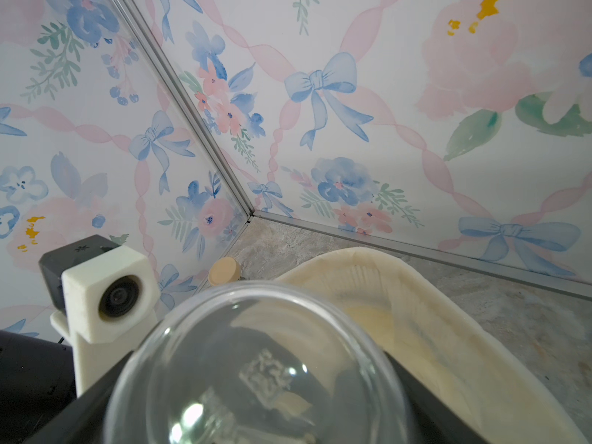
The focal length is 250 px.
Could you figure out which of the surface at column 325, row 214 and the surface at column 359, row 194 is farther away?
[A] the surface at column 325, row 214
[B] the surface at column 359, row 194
A

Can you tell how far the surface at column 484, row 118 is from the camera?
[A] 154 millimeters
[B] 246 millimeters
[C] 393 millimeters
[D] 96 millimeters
C

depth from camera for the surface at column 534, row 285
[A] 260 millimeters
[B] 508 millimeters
B

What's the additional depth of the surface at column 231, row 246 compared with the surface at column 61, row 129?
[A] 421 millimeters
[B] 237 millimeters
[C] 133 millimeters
A

